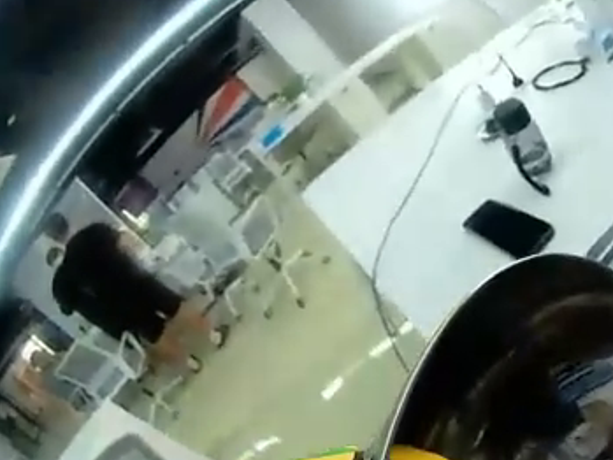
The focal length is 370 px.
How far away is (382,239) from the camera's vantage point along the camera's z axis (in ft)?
2.521

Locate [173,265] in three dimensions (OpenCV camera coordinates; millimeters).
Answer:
(-1091, 264, 2896)

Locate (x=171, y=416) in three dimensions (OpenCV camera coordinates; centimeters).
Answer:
(-121.2, 155.0, 276.6)

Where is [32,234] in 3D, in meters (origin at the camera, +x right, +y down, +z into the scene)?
(-3.213, -0.092, 3.494)

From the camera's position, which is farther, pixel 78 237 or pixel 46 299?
pixel 46 299

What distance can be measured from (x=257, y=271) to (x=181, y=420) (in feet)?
5.325

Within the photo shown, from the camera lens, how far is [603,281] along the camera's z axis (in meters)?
0.138

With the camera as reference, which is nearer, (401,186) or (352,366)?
(401,186)

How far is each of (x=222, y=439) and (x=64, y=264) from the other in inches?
66.83

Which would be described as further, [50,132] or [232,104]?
[232,104]

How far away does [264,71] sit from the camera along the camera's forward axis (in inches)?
211.18

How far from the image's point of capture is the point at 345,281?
2.445 metres

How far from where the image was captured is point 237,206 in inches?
216.32

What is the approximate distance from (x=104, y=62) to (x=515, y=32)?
351.8cm

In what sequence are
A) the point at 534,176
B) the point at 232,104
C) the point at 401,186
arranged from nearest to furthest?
the point at 534,176
the point at 401,186
the point at 232,104

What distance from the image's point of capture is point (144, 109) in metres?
4.707

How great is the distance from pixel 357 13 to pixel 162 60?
2740 mm

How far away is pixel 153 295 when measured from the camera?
2.651 metres

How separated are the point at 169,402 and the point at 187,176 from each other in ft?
10.750

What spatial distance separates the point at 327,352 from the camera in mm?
2031

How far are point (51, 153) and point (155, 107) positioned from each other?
1809mm

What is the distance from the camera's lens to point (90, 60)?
110.54 inches

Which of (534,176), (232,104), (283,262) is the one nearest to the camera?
(534,176)
